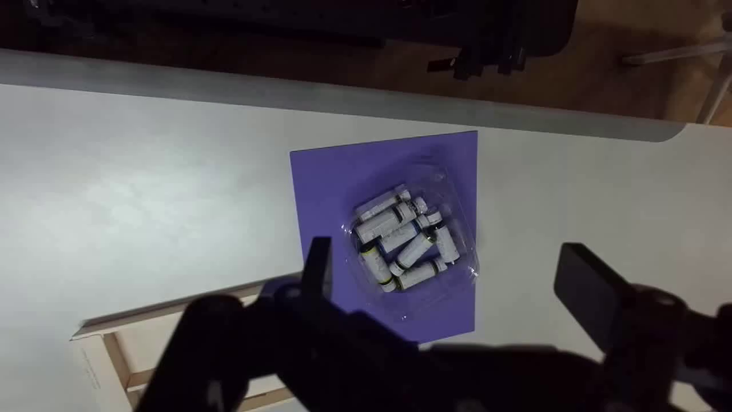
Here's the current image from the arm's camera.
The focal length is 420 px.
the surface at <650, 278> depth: 761 mm.
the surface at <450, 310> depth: 661 mm.
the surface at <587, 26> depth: 1439 mm.
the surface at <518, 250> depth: 665 mm.
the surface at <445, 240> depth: 583 mm.
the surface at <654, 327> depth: 96 mm.
